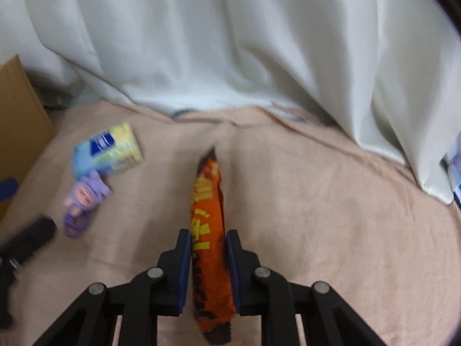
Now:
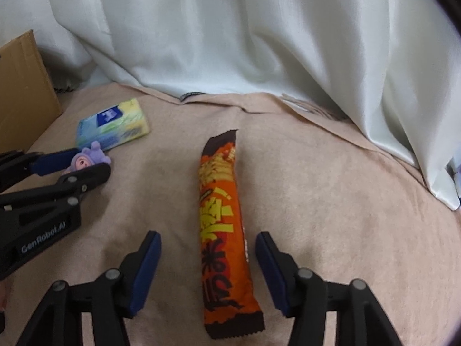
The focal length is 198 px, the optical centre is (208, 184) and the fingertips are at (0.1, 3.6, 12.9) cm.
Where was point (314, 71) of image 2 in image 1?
[303, 80]
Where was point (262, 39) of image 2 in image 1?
[249, 51]
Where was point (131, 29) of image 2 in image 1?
[118, 49]
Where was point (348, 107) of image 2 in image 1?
[337, 113]
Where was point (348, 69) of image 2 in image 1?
[337, 78]
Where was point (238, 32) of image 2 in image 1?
[225, 45]
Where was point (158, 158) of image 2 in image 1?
[155, 183]
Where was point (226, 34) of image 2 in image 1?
[214, 47]
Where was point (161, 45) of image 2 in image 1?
[149, 62]
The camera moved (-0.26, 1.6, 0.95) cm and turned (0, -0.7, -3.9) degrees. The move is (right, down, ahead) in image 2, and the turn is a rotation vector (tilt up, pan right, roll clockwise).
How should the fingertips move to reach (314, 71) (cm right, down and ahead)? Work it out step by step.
Same point in image 1: (303, 80)
Lens distortion: too large to triangulate
Depth by eye ≈ 16.4 cm
Right of the camera ≈ 11.3 cm
Down from the camera ≈ -12.0 cm
From the fingertips = (right, down, depth) − fingertips = (11.3, -12.0, 16.4) − (0.1, 3.6, 12.9) = (11.2, -15.6, 3.5) cm
Between the fingers? no
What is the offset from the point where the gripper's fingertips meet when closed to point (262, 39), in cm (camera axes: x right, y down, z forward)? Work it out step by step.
Same point in image 1: (249, 51)
Lens distortion: too large to triangulate
Depth by eye ≈ 16.8 cm
Right of the camera ≈ 5.9 cm
Down from the camera ≈ -15.8 cm
From the fingertips = (right, down, depth) − fingertips = (5.9, -15.8, 16.8) − (0.1, 3.6, 12.9) = (5.8, -19.4, 3.9) cm
Between the fingers? no
